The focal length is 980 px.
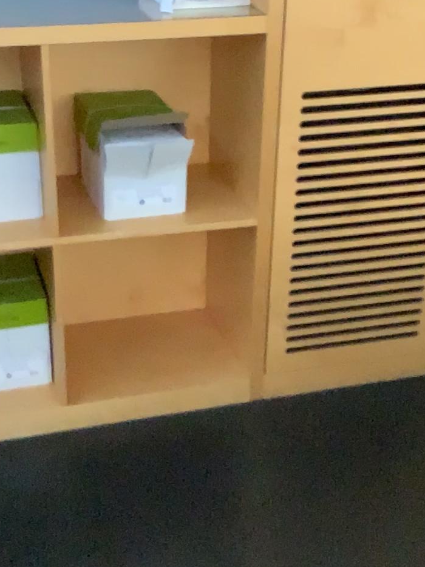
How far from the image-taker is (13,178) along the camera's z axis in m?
2.43

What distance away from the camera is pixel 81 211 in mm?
2633

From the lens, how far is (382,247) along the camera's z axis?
270 cm

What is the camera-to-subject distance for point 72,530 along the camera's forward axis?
2269 millimetres

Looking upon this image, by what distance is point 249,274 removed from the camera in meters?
2.69

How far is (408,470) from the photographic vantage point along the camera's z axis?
98.1 inches

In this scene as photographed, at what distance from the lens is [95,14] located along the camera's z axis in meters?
2.47

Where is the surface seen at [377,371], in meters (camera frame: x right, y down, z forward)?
(0.48, 0.25, 2.85)

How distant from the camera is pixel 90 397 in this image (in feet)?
8.74

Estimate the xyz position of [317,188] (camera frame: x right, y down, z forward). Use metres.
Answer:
(0.28, -0.25, 2.57)

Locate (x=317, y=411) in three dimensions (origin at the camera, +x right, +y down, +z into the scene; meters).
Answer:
(0.29, 0.35, 2.72)

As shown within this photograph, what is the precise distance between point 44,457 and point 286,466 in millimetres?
617

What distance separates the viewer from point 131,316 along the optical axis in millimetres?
3019
